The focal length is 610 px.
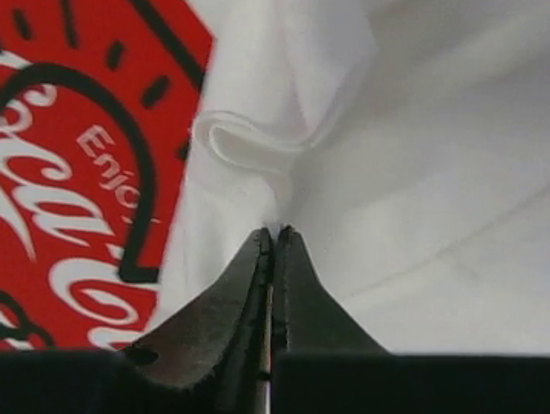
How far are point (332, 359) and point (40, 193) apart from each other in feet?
0.78

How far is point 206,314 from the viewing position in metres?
0.09

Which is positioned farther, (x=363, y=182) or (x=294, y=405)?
(x=363, y=182)

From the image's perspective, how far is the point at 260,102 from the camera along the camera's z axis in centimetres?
18.6

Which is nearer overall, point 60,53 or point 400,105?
point 400,105

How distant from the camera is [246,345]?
8.4 centimetres

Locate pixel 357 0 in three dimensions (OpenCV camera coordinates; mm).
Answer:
(23, -57, 164)

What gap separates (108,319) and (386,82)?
16.1 centimetres

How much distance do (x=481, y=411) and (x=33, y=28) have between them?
221 mm

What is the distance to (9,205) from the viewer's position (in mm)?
259

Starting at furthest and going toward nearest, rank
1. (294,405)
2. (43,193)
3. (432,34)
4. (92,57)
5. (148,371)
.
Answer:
(43,193)
(92,57)
(432,34)
(148,371)
(294,405)

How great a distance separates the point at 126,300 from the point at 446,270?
0.13 meters

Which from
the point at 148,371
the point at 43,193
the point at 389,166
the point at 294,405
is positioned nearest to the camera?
the point at 294,405

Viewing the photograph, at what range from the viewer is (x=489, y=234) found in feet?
0.61

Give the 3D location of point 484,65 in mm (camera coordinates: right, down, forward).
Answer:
(59, -40, 167)

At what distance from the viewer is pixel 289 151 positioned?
190mm

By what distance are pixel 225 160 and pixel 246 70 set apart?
0.03 meters

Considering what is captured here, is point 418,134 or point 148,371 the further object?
point 418,134

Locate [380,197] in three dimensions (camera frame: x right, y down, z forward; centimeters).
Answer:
(3.4, -0.3, 19.4)

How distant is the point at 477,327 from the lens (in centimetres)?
20.2

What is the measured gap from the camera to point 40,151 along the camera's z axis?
0.24 meters

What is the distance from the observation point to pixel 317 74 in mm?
168

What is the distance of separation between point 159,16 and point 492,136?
0.11 metres
